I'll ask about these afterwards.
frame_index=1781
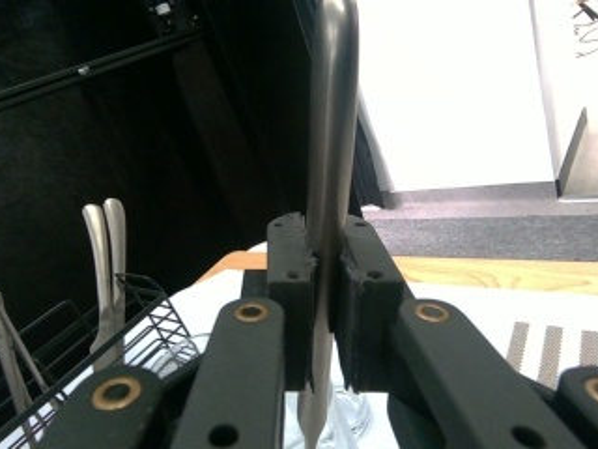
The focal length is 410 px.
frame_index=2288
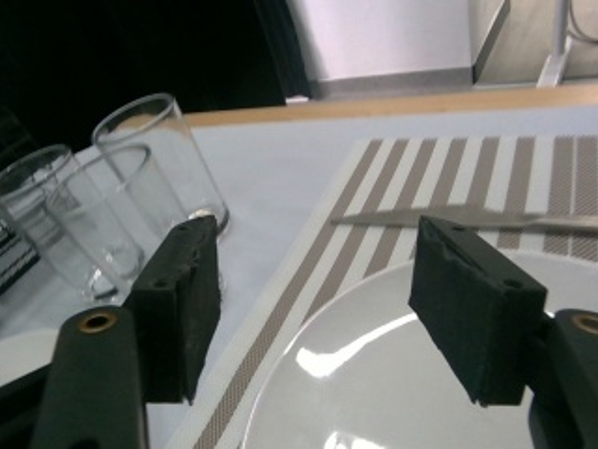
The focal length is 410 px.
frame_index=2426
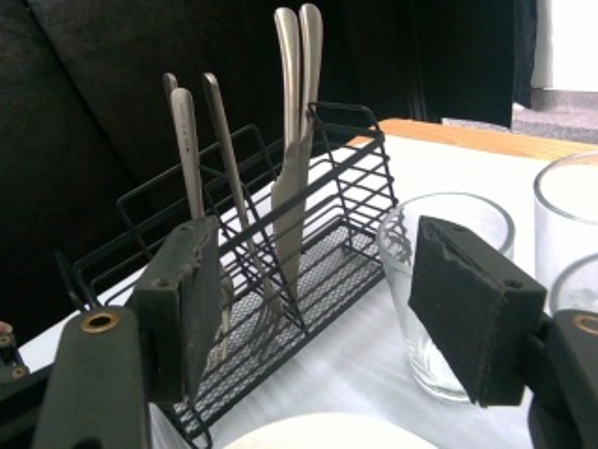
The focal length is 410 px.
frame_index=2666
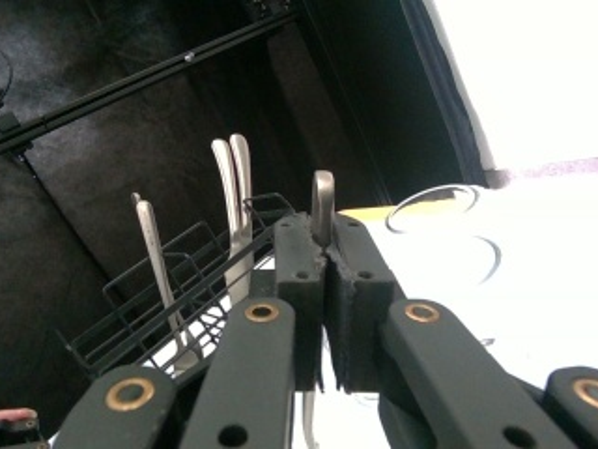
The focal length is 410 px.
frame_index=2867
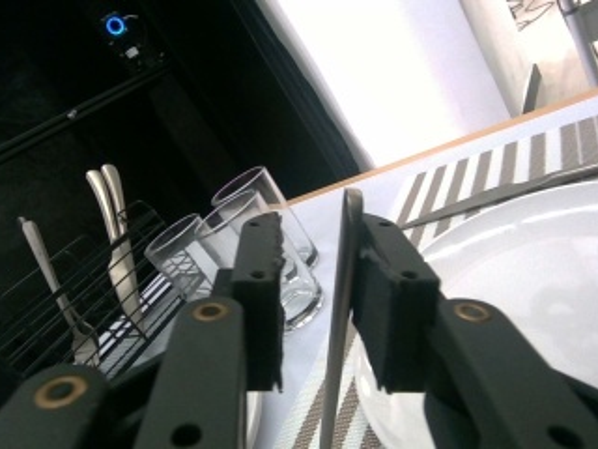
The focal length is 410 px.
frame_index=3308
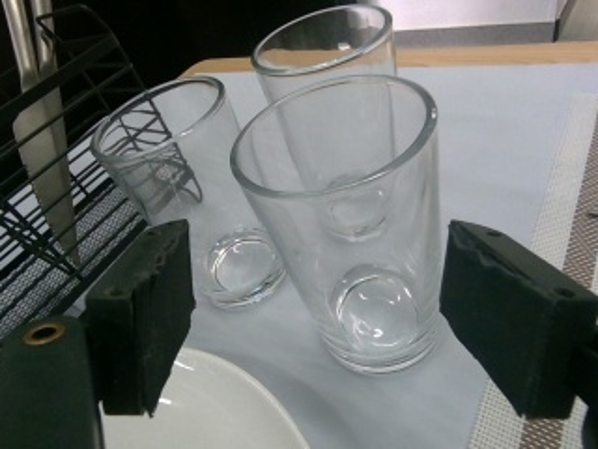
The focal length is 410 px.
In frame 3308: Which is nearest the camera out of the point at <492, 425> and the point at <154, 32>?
The point at <492, 425>
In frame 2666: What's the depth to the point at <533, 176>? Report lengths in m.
1.78 m
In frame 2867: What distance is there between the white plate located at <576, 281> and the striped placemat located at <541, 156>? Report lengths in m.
0.16 m
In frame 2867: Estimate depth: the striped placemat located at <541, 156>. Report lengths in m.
0.34 m
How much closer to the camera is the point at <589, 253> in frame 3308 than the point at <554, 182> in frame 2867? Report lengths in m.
0.11 m
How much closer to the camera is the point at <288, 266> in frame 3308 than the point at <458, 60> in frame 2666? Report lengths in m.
1.60 m
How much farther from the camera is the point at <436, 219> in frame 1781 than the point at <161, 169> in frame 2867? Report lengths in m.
0.25 m
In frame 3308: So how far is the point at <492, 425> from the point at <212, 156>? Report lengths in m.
0.15 m
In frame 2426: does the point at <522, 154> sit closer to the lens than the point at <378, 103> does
Yes
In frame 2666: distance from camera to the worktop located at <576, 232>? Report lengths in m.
0.36 m
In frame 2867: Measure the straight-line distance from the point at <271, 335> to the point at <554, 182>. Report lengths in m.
0.29 m
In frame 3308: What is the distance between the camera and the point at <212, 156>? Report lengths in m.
0.16 m
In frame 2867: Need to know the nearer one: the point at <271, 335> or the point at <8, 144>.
The point at <271, 335>
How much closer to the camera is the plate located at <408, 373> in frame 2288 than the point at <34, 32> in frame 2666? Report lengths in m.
0.84 m
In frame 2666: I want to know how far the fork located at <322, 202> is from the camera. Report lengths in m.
0.10 m
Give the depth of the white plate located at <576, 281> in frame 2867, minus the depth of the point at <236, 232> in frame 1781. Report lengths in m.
-1.41 m
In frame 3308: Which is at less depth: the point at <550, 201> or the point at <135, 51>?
The point at <550, 201>
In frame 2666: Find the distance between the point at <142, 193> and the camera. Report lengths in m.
1.19 m
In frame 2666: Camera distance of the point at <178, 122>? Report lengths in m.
1.24 m
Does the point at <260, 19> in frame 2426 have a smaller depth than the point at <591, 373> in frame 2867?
No
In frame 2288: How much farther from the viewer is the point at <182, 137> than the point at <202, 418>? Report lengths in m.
0.06 m
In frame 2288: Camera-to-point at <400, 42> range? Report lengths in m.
1.67 m
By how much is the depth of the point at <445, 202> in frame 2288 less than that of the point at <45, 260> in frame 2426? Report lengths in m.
0.74 m
